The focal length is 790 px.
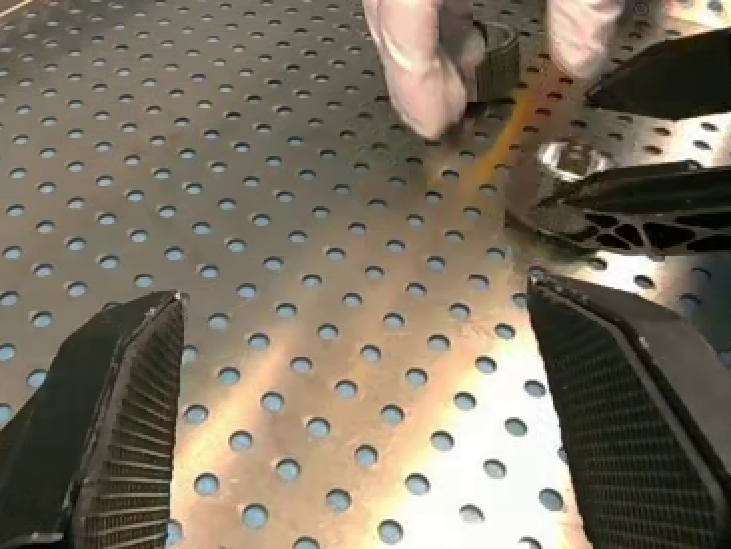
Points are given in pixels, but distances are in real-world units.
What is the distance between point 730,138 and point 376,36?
141 mm

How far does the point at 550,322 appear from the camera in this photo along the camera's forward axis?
106mm

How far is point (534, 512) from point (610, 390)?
0.400 feet

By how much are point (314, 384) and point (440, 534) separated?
0.166 ft

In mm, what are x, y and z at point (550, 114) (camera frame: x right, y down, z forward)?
(73, -64, 317)

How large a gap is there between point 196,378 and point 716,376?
16.1 centimetres

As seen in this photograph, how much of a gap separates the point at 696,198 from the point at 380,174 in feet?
0.339

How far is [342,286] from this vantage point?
9.60 inches

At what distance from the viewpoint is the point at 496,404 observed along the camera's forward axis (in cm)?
21.9

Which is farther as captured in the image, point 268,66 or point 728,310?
point 268,66

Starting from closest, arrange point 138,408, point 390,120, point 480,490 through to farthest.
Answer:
point 138,408, point 480,490, point 390,120

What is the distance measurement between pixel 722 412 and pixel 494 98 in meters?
0.263

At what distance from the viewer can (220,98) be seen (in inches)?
12.19

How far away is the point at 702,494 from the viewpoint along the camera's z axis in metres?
0.069

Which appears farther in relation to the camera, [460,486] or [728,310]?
[728,310]

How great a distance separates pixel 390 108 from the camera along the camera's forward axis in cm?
31.3

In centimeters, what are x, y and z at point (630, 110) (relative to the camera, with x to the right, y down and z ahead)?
(9.6, -6.0, 29.3)

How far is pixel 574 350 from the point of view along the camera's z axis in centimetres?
9.8

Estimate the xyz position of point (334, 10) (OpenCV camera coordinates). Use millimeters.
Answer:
(-14, -125, 364)

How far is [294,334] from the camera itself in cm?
22.9

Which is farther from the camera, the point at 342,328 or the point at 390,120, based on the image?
the point at 390,120

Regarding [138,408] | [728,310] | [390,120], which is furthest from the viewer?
[390,120]

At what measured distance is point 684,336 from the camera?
8.3cm
